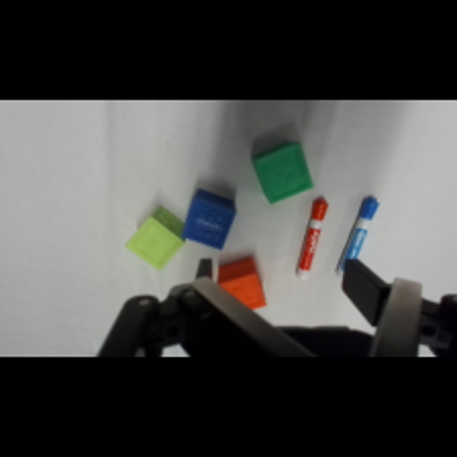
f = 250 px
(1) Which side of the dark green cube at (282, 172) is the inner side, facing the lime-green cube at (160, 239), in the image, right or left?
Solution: left
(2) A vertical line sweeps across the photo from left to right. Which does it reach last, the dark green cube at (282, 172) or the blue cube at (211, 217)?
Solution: the dark green cube
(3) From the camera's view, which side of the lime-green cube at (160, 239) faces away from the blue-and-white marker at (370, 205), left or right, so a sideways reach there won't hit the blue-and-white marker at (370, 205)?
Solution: left
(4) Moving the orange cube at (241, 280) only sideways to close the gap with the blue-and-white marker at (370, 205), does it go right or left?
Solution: right
